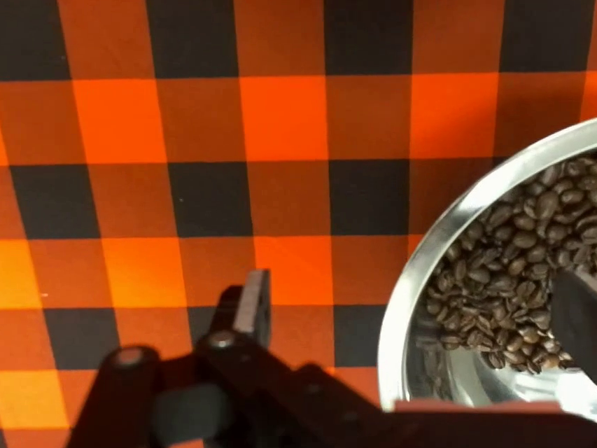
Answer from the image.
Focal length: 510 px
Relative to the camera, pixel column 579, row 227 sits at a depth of 22.3 centimeters.
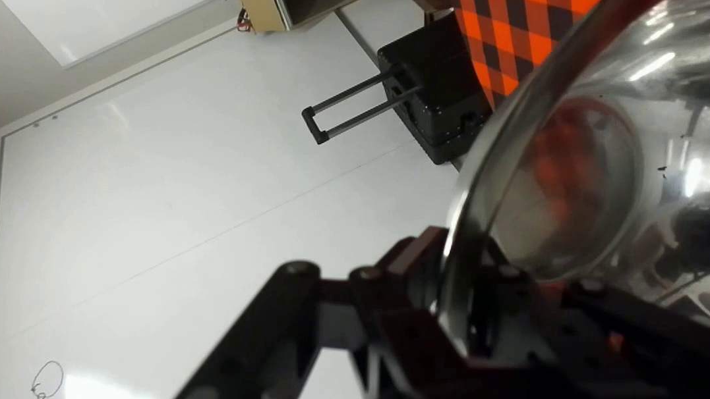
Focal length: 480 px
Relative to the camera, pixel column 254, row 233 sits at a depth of 201.0 centimeters.
